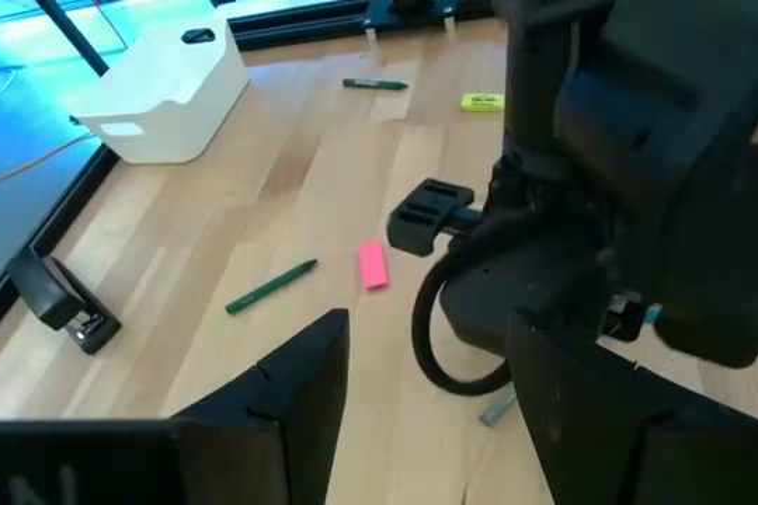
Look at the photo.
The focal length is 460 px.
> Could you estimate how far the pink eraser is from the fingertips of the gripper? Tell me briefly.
Roughly 27.4 centimeters.
